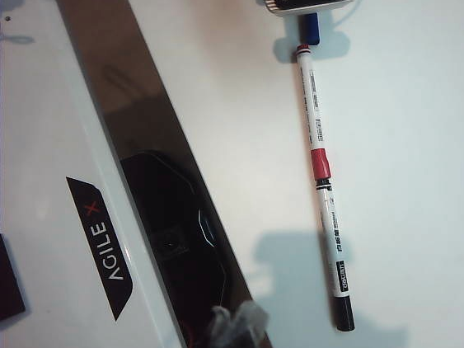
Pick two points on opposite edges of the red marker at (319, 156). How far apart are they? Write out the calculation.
True span ≈ 29.0 cm
Edge pixels: (303, 44), (346, 331)
Span in pixels = √((346 - 303)² + (331 - 44)²) = 290 px
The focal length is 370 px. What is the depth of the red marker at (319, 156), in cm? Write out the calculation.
Depth = focal length · true span / span in pixels = 370 · 29.0 / 290 = 37.0 cm
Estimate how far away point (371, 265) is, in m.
0.379
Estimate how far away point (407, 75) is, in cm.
41.0
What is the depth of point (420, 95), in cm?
40.7
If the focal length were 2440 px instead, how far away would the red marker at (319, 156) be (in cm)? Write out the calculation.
Depth = focal length · true span / span in pixels = 2440 · 29.0 / 290 = 244.0 cm
